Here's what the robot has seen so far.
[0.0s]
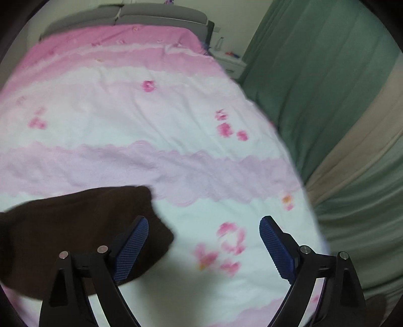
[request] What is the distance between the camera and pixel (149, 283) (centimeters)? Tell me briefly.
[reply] Pixel (149, 283) sits 20.3cm from the camera.
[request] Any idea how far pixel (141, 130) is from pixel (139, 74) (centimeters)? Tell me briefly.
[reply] Measured point to point, pixel (141, 130) and pixel (139, 74) are 27.0cm apart.
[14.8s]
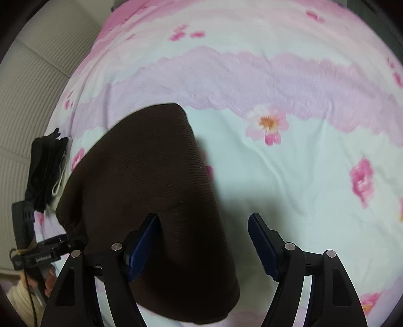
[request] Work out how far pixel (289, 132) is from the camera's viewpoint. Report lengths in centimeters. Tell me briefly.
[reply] In camera coordinates, pixel (289, 132) has a depth of 16.8cm.
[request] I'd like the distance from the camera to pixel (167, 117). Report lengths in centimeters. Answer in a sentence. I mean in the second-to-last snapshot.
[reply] Seen from the camera, pixel (167, 117) lies at a depth of 35.8cm.
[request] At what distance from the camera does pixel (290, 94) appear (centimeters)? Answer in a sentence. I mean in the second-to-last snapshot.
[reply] The distance from the camera to pixel (290, 94) comes out to 109.6cm.
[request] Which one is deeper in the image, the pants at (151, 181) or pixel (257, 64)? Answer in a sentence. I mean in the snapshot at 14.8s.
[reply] For pixel (257, 64) versus the pants at (151, 181), the deeper object is pixel (257, 64).
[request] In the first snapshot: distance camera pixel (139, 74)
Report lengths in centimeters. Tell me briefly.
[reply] The camera is separated from pixel (139, 74) by 41.3cm.
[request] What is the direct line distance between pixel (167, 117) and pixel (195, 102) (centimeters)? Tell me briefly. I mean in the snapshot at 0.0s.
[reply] As the crow flies, pixel (167, 117) to pixel (195, 102) is 11.2cm.
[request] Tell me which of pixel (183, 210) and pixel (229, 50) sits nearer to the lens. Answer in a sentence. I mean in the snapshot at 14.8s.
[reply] Of pixel (183, 210) and pixel (229, 50), the shallower in depth is pixel (183, 210).
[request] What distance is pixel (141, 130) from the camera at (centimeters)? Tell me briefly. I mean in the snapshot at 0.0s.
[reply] Pixel (141, 130) is at a depth of 31.5cm.
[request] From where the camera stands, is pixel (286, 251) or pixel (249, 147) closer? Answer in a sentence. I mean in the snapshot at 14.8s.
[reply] Comparing pixel (286, 251) and pixel (249, 147), the smaller distance from the camera belongs to pixel (286, 251).
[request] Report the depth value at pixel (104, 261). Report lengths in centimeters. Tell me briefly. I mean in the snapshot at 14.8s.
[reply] The estimated depth of pixel (104, 261) from the camera is 5.6cm.
